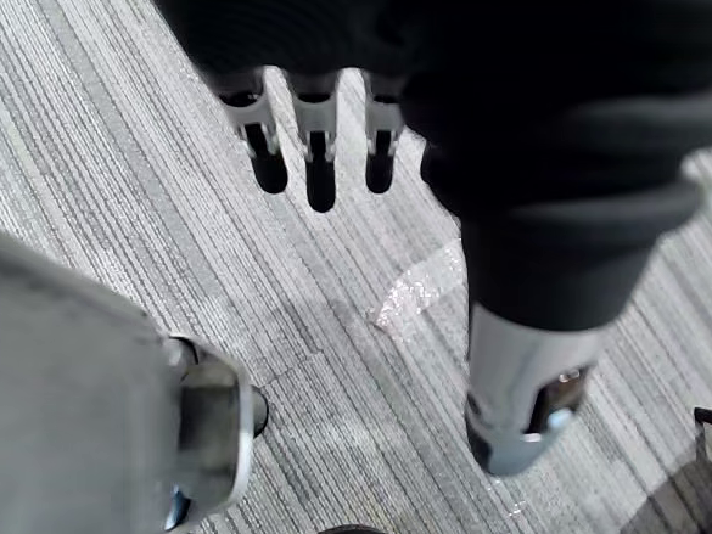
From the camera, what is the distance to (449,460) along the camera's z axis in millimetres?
412

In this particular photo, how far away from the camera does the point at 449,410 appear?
0.43 m

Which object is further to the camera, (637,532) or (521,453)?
(637,532)

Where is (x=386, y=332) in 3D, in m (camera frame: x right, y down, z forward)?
(0.037, 0.079, 0.440)

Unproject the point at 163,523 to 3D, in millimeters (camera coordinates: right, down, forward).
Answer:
(-62, 83, 116)

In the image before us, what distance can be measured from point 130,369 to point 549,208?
124 millimetres

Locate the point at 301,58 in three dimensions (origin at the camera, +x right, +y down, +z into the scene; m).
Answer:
(-0.011, -0.041, 0.073)

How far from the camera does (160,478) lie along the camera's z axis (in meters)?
0.11

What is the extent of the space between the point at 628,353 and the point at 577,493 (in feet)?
0.70

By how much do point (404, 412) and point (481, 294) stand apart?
1.280ft

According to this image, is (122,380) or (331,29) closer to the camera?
(331,29)

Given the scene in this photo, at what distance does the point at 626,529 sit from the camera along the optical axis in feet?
1.47

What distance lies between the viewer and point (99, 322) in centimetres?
11.6

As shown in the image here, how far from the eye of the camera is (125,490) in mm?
105

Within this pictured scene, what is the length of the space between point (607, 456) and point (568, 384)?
54.6 cm

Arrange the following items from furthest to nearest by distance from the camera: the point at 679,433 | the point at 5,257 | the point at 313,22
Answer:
the point at 679,433, the point at 5,257, the point at 313,22

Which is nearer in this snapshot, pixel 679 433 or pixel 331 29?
pixel 331 29

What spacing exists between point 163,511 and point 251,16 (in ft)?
0.46

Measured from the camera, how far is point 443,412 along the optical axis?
0.43 m

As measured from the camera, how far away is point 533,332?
0.06m

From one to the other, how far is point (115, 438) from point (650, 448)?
0.64 m

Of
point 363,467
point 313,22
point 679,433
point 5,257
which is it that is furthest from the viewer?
point 679,433

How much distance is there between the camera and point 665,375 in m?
0.54
